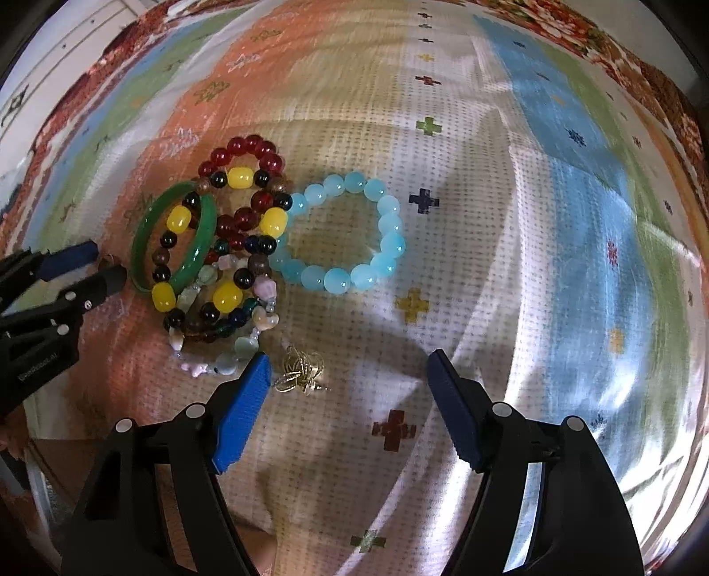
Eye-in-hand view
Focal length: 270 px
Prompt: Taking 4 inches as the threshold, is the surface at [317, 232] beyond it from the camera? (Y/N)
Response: Y

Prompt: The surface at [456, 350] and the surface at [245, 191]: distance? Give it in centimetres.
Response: 14.0 centimetres

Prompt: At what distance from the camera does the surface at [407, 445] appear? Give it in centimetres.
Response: 10.1 centimetres

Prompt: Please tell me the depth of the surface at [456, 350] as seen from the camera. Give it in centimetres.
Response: 11.2 centimetres

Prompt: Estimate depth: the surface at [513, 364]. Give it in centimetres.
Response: 10.9 centimetres

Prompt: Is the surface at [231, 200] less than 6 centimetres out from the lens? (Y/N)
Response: N

